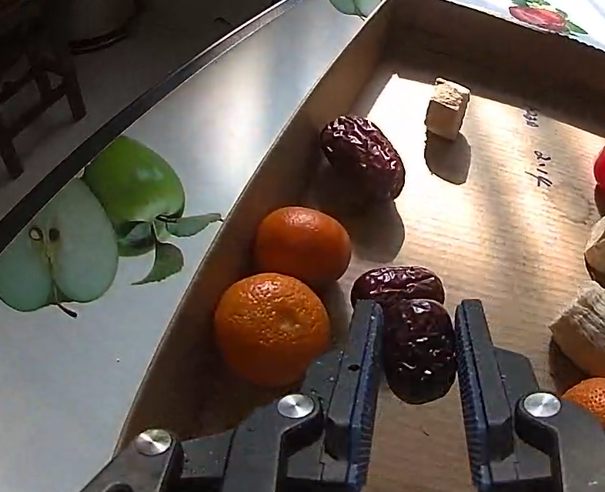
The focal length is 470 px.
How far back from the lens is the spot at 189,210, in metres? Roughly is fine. 0.19 metres
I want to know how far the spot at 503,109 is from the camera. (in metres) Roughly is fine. 0.24 metres
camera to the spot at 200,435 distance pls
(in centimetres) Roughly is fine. 14 centimetres
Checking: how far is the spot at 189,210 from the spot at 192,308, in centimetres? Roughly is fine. 7 centimetres
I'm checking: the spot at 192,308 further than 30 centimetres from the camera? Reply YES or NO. NO
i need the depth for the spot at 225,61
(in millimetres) 226 millimetres
